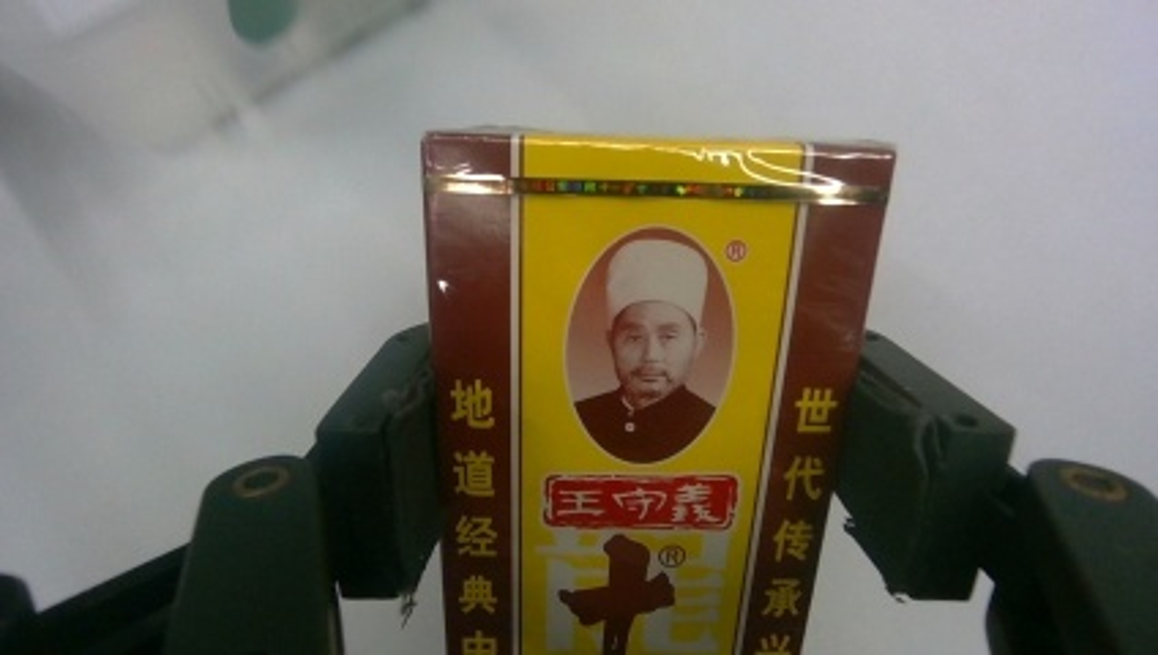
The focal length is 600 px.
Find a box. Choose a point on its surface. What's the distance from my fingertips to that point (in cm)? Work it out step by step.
Where the fingertips would meet: at (624, 361), depth ≈ 11.2 cm
Box: at (648, 266), depth ≈ 7.6 cm
Ahead = object depth - fingertip depth = 7.6 - 11.2 = -3.6 cm
Right of the fingertips ≈ 0.0 cm
Down from the fingertips ≈ -1.4 cm
Straight-line distance = √(ahead² + right² + down²) = √((-3.6)² + 0.0² + (-1.4)²) = 3.9 cm
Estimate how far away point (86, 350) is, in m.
0.166
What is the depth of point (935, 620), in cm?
14.4
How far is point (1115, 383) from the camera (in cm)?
16.4
